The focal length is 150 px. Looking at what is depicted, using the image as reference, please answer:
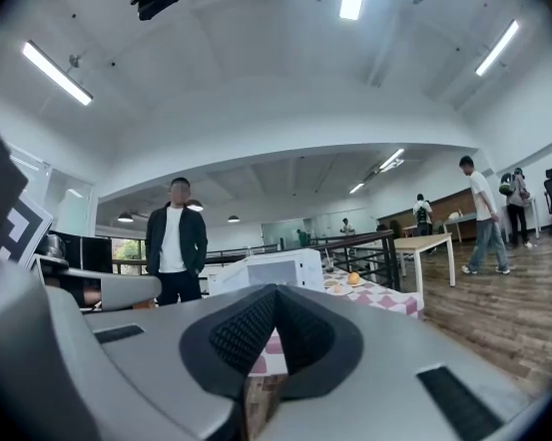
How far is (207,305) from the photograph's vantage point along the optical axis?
0.07 metres

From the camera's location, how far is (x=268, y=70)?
1657mm

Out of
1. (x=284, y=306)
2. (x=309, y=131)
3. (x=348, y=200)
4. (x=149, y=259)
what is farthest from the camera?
(x=348, y=200)

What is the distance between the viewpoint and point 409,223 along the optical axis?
3.77 metres

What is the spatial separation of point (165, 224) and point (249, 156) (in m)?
1.20

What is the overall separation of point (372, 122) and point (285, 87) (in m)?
1.41

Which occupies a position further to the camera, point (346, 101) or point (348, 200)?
point (348, 200)

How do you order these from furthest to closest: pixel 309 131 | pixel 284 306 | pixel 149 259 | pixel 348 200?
pixel 348 200
pixel 309 131
pixel 149 259
pixel 284 306

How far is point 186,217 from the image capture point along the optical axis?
1.17 m

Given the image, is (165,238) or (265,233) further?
(265,233)

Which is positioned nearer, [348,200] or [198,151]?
[198,151]

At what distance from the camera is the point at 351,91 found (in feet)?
5.72

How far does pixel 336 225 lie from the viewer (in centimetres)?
492.7

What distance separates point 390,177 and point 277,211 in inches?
163.07

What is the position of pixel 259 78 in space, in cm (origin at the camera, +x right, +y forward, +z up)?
(-27.6, 178.6, 225.2)

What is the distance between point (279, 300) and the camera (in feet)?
0.34

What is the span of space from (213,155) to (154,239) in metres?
1.24

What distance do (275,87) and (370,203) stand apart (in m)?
4.94

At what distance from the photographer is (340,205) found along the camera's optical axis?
5.07m

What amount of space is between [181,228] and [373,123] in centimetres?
269.0

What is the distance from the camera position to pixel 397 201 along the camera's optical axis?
13.290 feet

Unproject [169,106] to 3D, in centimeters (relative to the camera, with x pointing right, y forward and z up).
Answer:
(-185.4, 182.2, 191.7)

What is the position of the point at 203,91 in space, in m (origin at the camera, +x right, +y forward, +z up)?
(-1.210, 1.799, 2.088)
